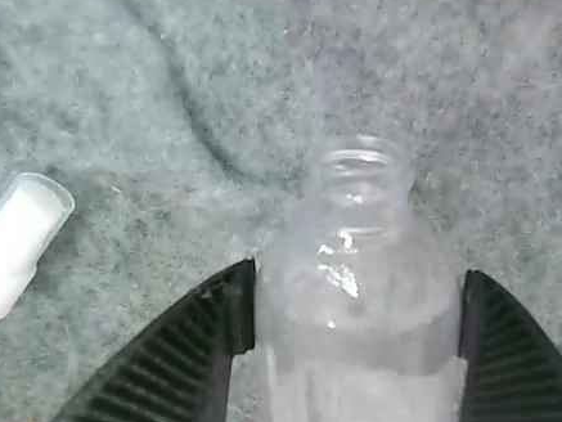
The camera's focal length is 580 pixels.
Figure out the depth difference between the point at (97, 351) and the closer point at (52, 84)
It's 0.030 meters deeper.
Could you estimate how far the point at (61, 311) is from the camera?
I'd say 0.198 meters.
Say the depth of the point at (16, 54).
The point at (16, 54) sits about 0.171 meters away.
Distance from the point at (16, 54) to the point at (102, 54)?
Just about 0.024 meters.
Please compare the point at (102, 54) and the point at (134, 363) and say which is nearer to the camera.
The point at (134, 363) is closest.
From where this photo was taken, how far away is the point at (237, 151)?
It's roughly 0.181 meters from the lens.
